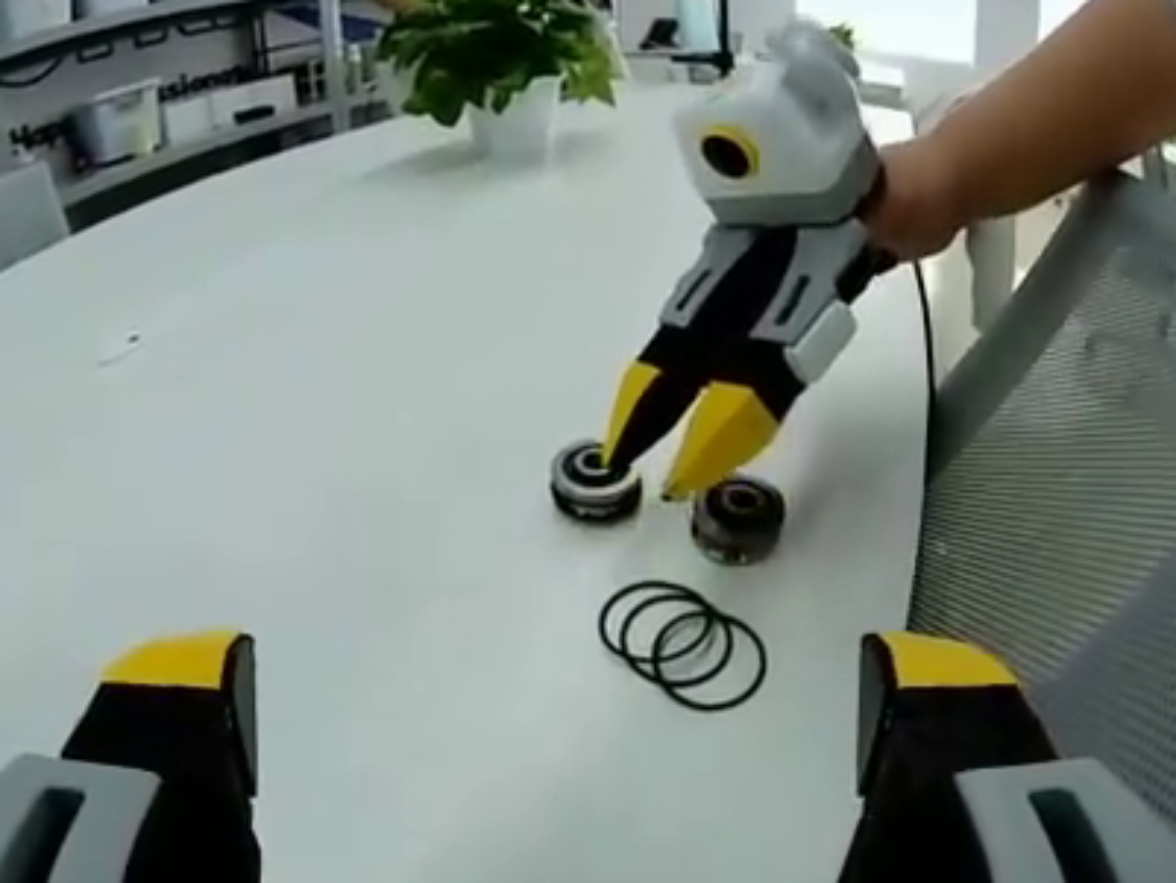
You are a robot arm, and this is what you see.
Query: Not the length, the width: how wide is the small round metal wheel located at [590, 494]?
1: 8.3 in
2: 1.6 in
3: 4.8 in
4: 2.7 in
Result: 2
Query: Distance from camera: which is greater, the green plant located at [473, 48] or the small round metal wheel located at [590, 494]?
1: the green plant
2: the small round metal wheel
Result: 1
